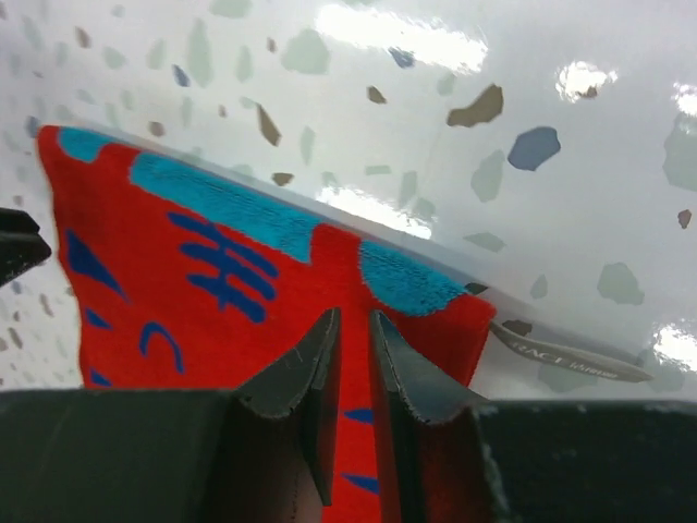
Q: What's farther from the viewpoint: the spot at (206, 470) or the spot at (371, 142)? Return JSON.
A: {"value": "spot at (371, 142)"}
Q: From the viewpoint of this shot, is the spot at (142, 52) under 10 cm away? Return JSON.
A: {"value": false}
Q: How far is the spot at (37, 105) from me, looking through this camera (centimetres)? Return JSON.
A: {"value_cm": 25.6}
Q: What's the z-distance of the spot at (668, 392) from the camera (centimetres)? Return JSON.
A: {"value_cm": 13.5}
Q: What is the distance between the camera and the spot at (282, 81) (centimetres)? Return JSON.
A: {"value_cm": 17.1}
